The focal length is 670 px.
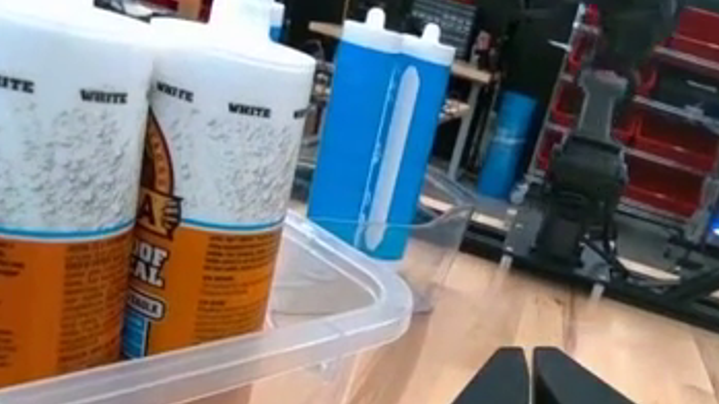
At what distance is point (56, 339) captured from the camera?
0.203 m

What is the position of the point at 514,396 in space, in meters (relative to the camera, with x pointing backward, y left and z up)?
(-0.080, -0.019, -0.024)

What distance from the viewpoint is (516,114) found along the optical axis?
15.576ft

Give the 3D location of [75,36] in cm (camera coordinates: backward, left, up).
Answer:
(-18.5, 7.0, 4.1)

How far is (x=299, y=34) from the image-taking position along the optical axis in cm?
521.7

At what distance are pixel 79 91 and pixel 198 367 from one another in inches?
3.04

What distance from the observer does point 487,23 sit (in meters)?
4.816

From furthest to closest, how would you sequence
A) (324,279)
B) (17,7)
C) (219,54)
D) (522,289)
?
(522,289) → (324,279) → (219,54) → (17,7)

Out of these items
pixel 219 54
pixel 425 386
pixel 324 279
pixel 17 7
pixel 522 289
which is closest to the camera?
pixel 17 7

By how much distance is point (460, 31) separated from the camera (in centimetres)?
483.1

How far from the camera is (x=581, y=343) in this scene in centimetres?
58.5

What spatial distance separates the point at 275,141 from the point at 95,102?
0.051 metres

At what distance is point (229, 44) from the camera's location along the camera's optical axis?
0.691 feet

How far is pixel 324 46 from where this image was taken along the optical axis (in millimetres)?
5072

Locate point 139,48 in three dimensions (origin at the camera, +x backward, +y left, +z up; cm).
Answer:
(-19.9, 5.9, 4.1)

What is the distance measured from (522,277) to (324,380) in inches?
21.10

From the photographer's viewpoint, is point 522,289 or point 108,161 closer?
point 108,161

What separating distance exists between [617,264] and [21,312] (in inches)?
26.54

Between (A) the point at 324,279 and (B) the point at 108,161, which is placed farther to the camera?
(A) the point at 324,279

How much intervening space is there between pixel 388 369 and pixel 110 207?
0.309 metres

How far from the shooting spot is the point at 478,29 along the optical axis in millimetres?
4835
